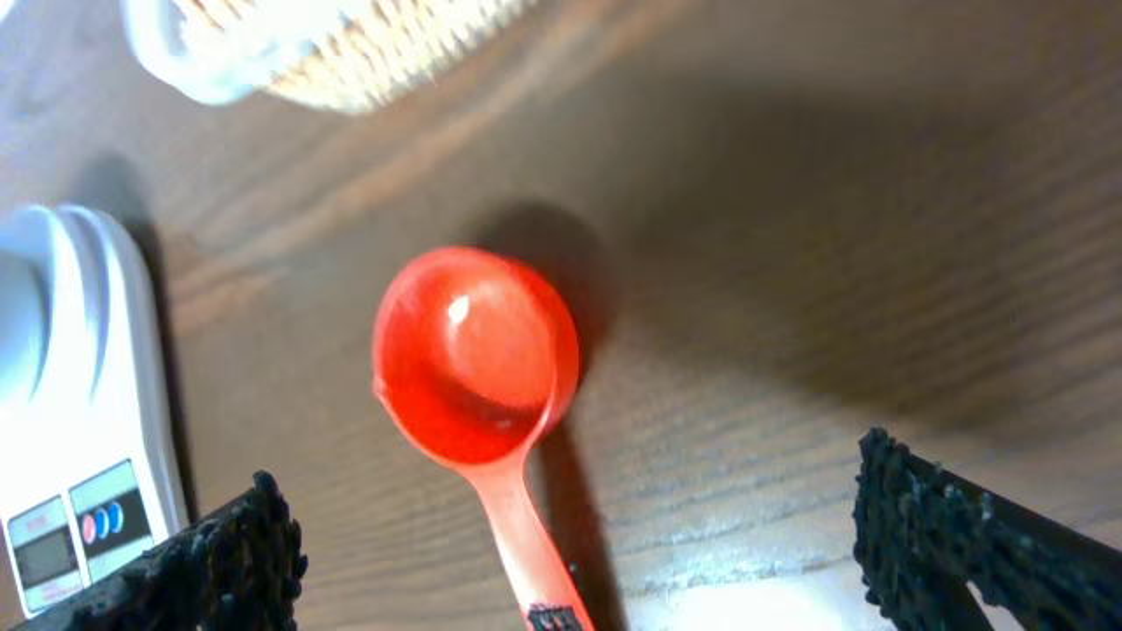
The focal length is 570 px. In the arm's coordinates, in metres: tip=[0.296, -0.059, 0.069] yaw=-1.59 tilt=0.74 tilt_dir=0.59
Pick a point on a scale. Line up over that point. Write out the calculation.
Scale: pixel (92, 493)
Where the gripper would land: (684, 472)
Error right in the image ≈ -0.300 m
Error up in the image ≈ -0.028 m
Image right, in the arm's axes = (cos(yaw), sin(yaw)) = (cos(-1.59), sin(-1.59)) = (-0.019, -1.000)
Image up, in the arm's axes = (-sin(yaw), cos(yaw)) = (1.000, -0.019)
Move = error right · image right + error up · image up = -0.300 · (-0.019, -1.000) + (-0.028) · (1.000, -0.019) = (-0.022, 0.301) m
New position = tip + move = (0.296, -0.059) + (-0.022, 0.301) = (0.274, 0.242) m
Length of the move = √((-0.022)² + 0.301²) = 0.302 m
Lined up before moving (within 0.02 m)? 0.302 ≥ 0.02, so no
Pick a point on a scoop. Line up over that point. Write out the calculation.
Scoop: pixel (477, 356)
Where the gripper would land: (684, 472)
Error right in the image ≈ -0.068 m
Error up in the image ≈ 0.036 m
Image right, in the arm's axes = (cos(yaw), sin(yaw)) = (cos(-1.59), sin(-1.59)) = (-0.019, -1.000)
Image up, in the arm's axes = (-sin(yaw), cos(yaw)) = (1.000, -0.019)
Move = error right · image right + error up · image up = -0.068 · (-0.019, -1.000) + 0.036 · (1.000, -0.019) = (0.037, 0.067) m
New position = tip + move = (0.296, -0.059) + (0.037, 0.067) = (0.333, 0.008) m
Length of the move = √(0.037² + 0.067²) = 0.077 m
Lined up before moving (within 0.02 m)? 0.077 ≥ 0.02, so no
